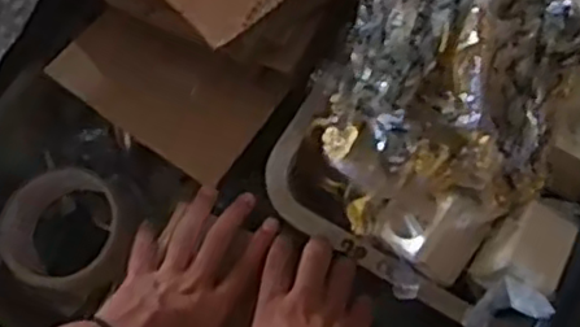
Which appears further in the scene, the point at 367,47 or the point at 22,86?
the point at 22,86

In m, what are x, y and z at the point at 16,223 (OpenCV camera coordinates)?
(-0.203, 0.044, 0.624)

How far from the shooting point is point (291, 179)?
59.5 cm

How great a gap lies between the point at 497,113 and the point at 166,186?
11.02 inches

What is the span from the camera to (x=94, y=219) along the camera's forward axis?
2.154 ft

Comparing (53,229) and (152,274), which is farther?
(53,229)

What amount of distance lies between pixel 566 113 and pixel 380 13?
164 millimetres

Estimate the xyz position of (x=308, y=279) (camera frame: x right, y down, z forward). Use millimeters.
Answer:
(13, 76, 530)

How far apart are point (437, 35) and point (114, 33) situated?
10.17 inches

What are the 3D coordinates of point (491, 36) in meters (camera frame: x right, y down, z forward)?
(0.140, -0.088, 0.536)

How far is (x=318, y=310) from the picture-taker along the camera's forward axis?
52.1cm

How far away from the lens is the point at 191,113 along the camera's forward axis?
629 mm

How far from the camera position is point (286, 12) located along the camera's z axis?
569mm

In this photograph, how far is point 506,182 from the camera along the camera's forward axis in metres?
0.538

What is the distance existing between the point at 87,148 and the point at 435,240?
0.307 m

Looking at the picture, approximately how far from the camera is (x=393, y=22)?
0.539 metres

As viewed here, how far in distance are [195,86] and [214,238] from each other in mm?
132

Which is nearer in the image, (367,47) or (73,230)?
(367,47)

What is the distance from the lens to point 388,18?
540 mm

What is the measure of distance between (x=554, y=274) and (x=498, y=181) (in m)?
0.073

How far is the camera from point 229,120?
0.622 metres
